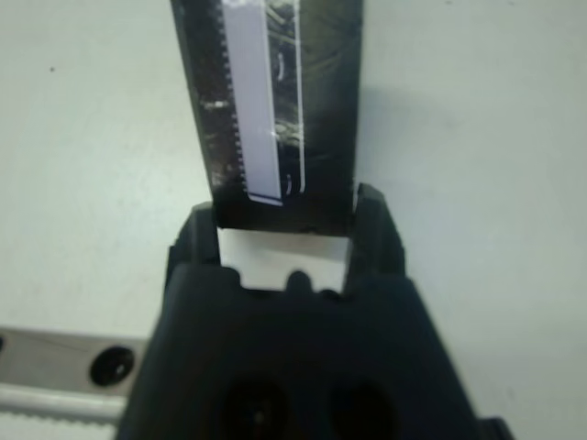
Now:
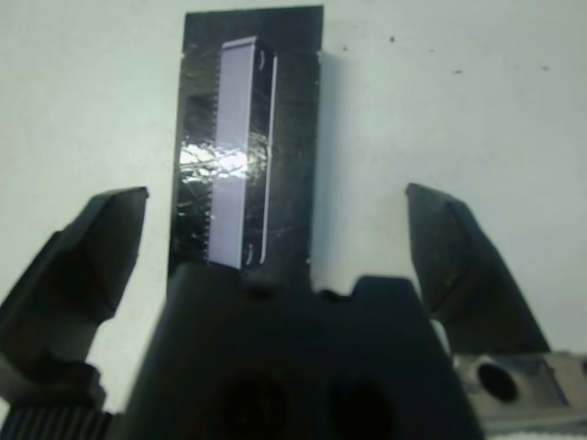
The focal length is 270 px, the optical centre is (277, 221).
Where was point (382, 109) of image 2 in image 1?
[394, 27]
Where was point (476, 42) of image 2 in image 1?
out of view
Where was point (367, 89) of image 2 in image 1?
[381, 14]
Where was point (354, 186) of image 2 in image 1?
[375, 81]
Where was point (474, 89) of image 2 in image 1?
[462, 14]
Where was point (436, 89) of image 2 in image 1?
[433, 14]
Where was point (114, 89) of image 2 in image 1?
[165, 16]
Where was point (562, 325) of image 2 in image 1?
[558, 178]
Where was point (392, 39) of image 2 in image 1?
out of view
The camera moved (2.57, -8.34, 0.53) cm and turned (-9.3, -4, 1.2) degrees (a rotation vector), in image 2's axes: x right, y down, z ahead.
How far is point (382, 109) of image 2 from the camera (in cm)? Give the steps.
Match in image 1: (394, 27)
Lens distortion: small
Without the rotation = (394, 27) rotated by (9.3, 4, -1.2) degrees = (432, -62)
Parallax in y = -62 − 109 = -171 px
Pixels from centre = -62 − 221 = -283 px
Depth = (focal length × move down − pixels from centre × move ahead) / parallax = (270 × (-8.34) − (-283) × 0.53) / (-171) = (-2251.8 − (-149.99)) / (-171) = -2101.81 / (-171) = 12.3 cm
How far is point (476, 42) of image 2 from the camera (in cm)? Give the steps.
Match in image 1: out of view, so can't triangulate
Depth ≈ 11.4 cm
